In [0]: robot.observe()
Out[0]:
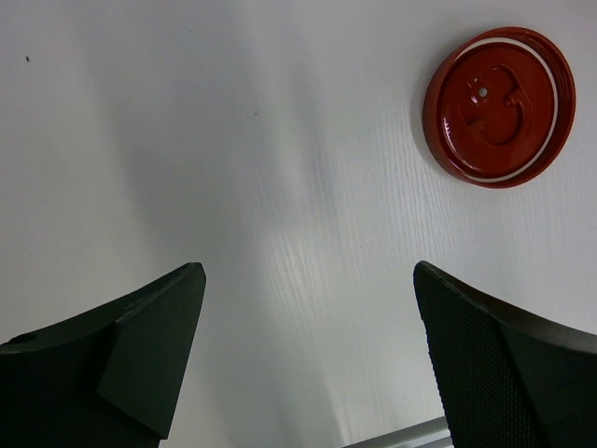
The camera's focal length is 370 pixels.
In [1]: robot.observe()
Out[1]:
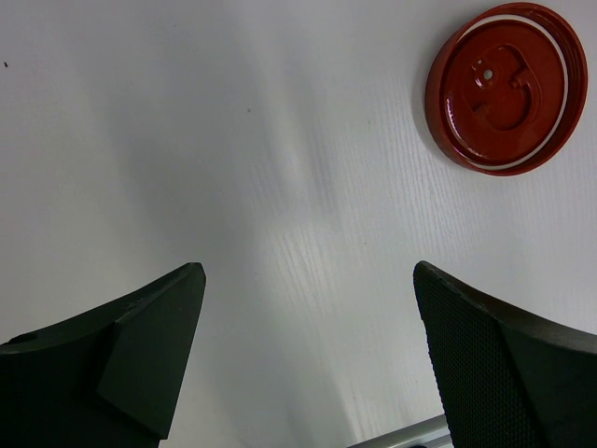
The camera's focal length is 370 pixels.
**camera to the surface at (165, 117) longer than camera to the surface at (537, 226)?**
No.

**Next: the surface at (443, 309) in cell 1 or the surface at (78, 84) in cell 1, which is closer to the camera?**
The surface at (443, 309) in cell 1.

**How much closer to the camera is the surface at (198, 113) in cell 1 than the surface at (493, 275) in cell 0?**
6.9 centimeters.

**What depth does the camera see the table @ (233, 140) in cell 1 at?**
25.3 centimeters.

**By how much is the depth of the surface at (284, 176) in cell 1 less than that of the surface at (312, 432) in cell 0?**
5.8 centimeters.

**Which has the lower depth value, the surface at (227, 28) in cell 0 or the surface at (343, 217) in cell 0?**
The surface at (227, 28) in cell 0.

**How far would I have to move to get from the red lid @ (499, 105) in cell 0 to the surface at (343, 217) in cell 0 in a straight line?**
15.1 centimeters.

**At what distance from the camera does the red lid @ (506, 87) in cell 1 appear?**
26.7 centimeters.

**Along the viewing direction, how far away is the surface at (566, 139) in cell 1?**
26.9 centimeters.

